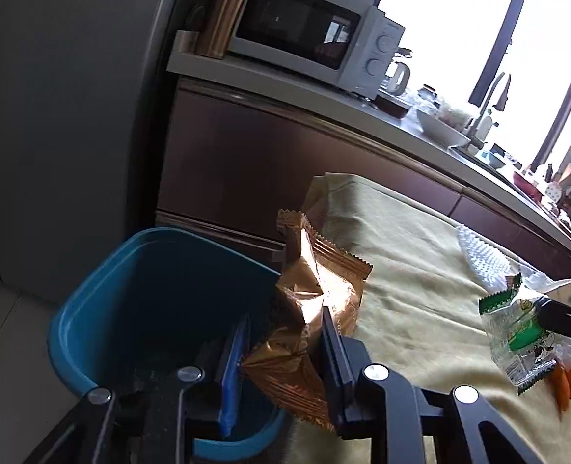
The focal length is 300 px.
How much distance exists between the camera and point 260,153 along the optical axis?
612mm

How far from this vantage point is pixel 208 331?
0.350 metres

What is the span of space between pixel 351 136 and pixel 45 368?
39.96 inches

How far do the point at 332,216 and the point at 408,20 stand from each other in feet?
3.798

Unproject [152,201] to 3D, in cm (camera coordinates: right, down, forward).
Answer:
(-31.8, -7.6, 67.7)

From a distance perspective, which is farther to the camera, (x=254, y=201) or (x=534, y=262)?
(x=534, y=262)

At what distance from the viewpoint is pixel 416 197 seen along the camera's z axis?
688 mm

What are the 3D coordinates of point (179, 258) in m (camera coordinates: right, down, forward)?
(-0.112, 0.027, 0.307)

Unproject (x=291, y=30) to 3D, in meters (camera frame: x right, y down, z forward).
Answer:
(0.018, -0.494, 0.624)

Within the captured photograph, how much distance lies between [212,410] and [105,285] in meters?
0.214

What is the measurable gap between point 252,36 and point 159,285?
631mm

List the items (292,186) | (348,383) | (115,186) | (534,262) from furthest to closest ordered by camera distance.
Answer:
(534,262) → (292,186) → (115,186) → (348,383)

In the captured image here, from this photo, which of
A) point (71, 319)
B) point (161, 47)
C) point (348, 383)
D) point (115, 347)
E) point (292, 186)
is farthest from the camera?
point (292, 186)

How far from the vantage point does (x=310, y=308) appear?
108 mm

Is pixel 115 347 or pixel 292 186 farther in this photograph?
pixel 292 186

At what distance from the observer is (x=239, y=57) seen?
653 mm

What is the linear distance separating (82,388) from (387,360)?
0.206m

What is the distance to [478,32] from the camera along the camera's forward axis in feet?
3.169

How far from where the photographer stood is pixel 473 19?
93.2cm

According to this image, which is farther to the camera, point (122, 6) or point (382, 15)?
point (382, 15)

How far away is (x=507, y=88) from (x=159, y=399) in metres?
1.257

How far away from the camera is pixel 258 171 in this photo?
0.636 m

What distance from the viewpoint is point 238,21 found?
604 millimetres
